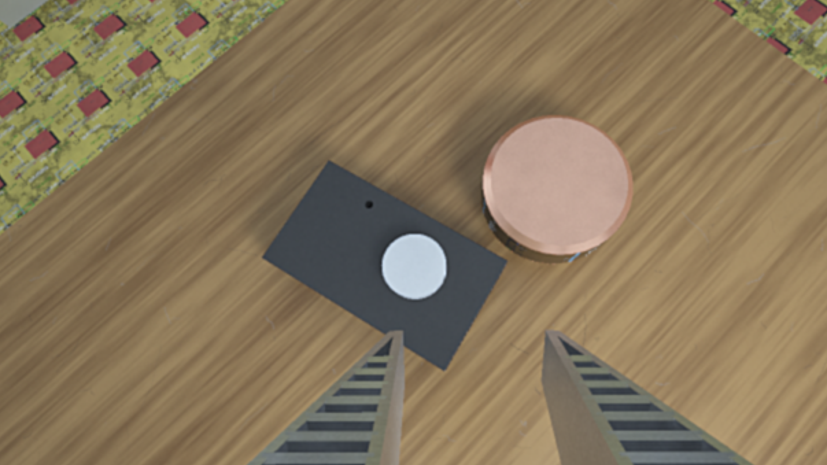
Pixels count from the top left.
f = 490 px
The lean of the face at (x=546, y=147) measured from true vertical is 90 deg.
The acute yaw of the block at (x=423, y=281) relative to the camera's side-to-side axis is 32 deg.
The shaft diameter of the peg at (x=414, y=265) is 0.035 meters.
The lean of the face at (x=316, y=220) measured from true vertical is 90 deg.
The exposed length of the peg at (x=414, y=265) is 0.008 meters.
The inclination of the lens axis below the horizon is 74 deg.
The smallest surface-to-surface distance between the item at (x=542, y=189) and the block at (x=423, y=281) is 0.011 meters.
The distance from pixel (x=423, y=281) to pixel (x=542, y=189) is 0.085 meters.
